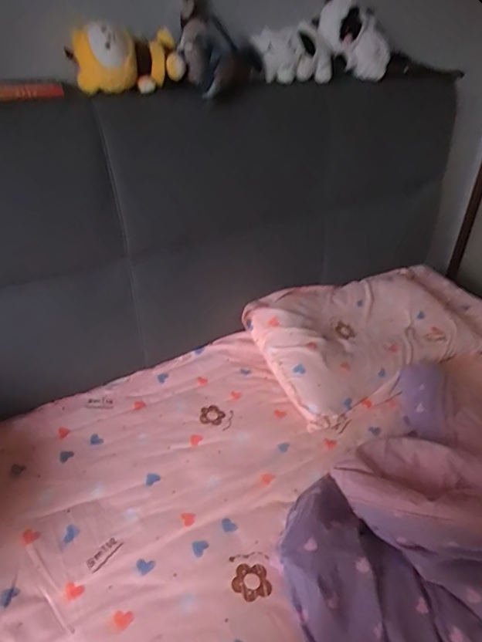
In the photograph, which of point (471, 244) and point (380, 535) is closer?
point (380, 535)

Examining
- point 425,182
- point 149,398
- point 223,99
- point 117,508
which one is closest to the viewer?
point 117,508

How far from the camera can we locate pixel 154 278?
3.714 ft

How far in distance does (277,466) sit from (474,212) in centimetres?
162.4

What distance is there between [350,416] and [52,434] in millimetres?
720

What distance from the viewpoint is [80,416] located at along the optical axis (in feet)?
3.503

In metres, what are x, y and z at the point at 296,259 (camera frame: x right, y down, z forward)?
(0.172, -0.191, 1.382)

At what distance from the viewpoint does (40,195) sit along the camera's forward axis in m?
0.980

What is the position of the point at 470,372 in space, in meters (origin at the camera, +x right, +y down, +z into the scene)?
(0.653, 0.146, 1.263)

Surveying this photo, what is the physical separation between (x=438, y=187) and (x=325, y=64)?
646 millimetres

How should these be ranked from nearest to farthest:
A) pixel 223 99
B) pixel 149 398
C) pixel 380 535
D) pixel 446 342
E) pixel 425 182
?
pixel 380 535 < pixel 223 99 < pixel 149 398 < pixel 446 342 < pixel 425 182

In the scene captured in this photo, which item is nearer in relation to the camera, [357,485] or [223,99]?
[357,485]

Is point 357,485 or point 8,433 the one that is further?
point 8,433

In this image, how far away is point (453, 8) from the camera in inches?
57.95

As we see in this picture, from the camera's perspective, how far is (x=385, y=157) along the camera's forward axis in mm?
1393

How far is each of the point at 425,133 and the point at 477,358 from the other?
73.6 centimetres

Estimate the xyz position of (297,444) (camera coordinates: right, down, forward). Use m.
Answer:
(0.134, 0.291, 1.051)

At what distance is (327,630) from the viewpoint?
704 mm

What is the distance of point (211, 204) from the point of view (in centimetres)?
113.8

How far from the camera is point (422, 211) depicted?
158.9 cm

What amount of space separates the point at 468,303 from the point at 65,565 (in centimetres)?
143.5

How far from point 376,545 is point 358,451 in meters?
0.163

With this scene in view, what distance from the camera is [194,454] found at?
3.377 ft
